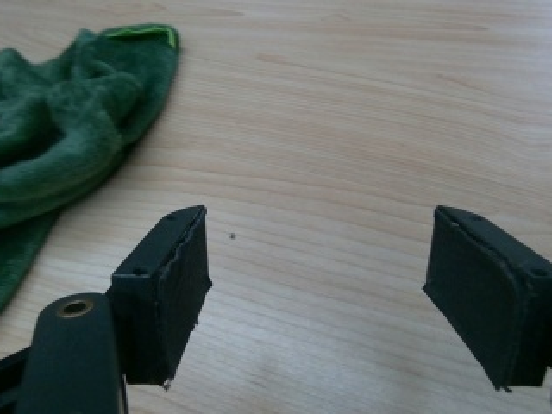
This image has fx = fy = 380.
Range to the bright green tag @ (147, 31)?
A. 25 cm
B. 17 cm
A
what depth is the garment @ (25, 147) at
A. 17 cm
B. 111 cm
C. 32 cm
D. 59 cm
A
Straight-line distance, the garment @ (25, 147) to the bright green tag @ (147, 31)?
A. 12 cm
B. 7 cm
A
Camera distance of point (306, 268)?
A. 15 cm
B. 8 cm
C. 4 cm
A
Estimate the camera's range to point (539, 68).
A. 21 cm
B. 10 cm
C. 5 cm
A
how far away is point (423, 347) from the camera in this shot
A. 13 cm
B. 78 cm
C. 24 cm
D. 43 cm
A
